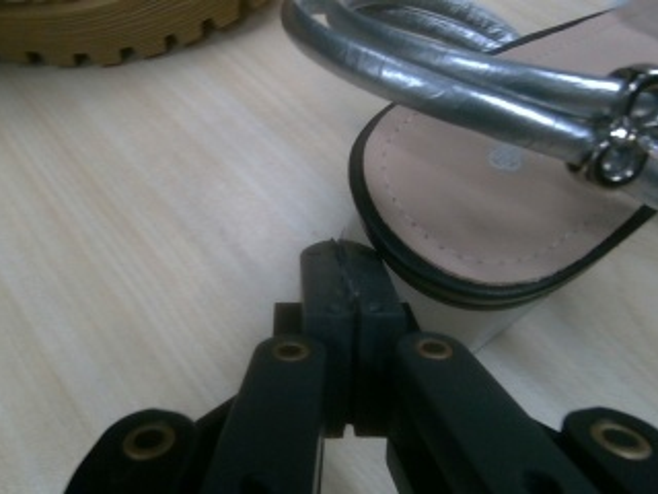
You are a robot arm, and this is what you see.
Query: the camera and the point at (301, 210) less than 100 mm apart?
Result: No.
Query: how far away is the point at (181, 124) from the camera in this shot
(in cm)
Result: Around 16.4 cm.
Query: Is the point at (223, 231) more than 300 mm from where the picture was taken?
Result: No.
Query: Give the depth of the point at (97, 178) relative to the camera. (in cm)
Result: Around 15.2 cm.
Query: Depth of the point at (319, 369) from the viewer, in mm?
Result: Around 67 mm.
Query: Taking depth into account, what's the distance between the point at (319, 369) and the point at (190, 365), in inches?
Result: Around 2.8 in.
